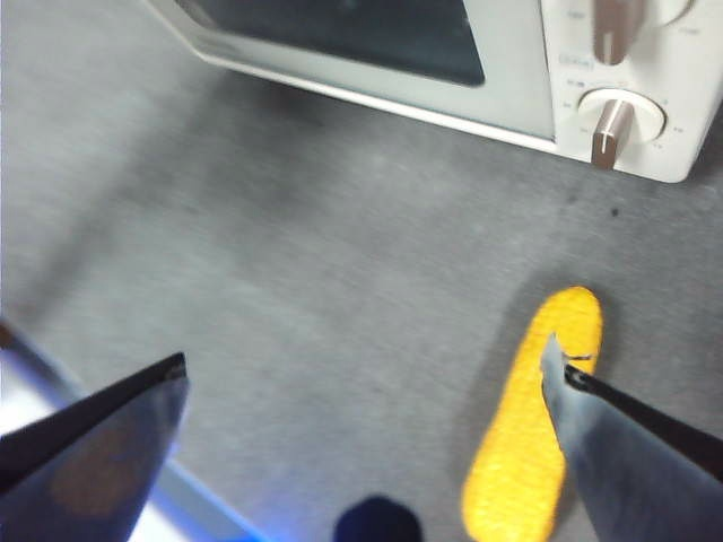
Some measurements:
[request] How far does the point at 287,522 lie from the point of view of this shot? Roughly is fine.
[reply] The depth of the point at 287,522 is 302 millimeters.
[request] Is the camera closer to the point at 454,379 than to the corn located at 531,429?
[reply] nope
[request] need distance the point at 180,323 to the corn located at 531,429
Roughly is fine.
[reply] The distance of the point at 180,323 from the corn located at 531,429 is about 256 millimeters.
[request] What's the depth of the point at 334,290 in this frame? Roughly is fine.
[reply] Measured from the camera, the point at 334,290 is 338 millimeters away.
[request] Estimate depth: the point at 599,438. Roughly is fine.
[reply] Judging by eye, the point at 599,438 is 106 millimeters from the camera.
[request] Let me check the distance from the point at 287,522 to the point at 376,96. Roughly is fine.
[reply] The segment joining the point at 287,522 and the point at 376,96 has a length of 265 millimeters.
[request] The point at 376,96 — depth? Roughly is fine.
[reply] The camera depth at the point at 376,96 is 322 millimeters.
